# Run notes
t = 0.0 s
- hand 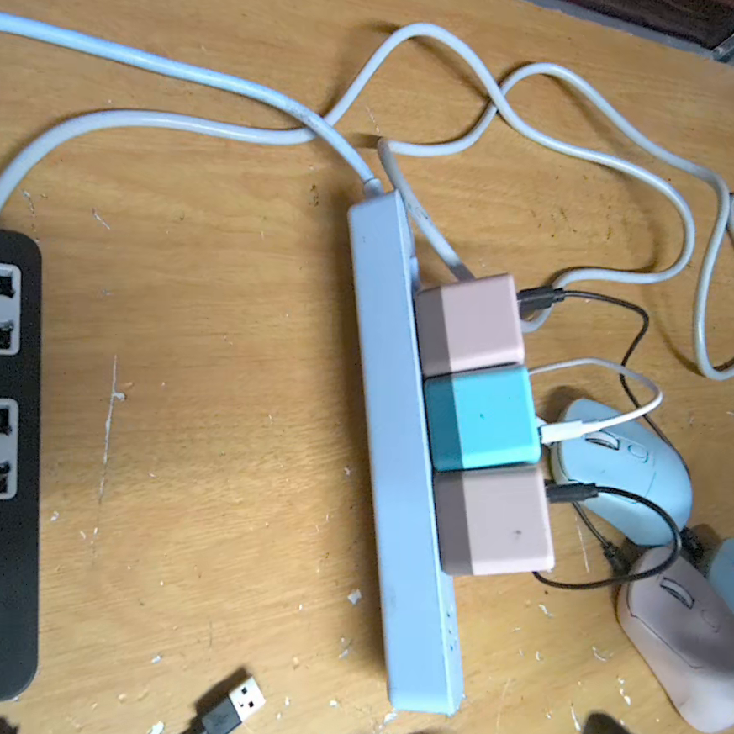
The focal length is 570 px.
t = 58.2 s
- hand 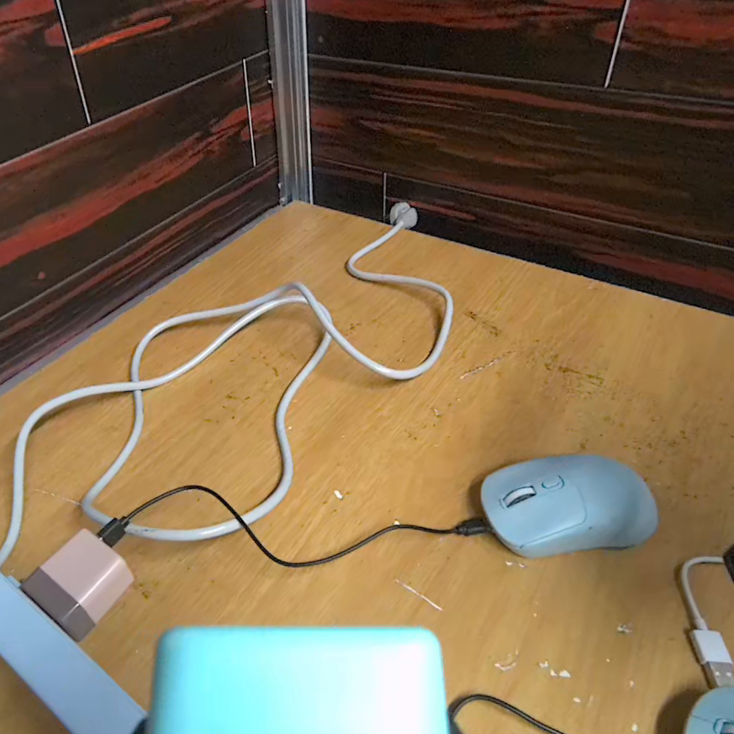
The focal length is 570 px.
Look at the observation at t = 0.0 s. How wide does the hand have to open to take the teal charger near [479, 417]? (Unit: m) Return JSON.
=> {"result_m": 0.044}
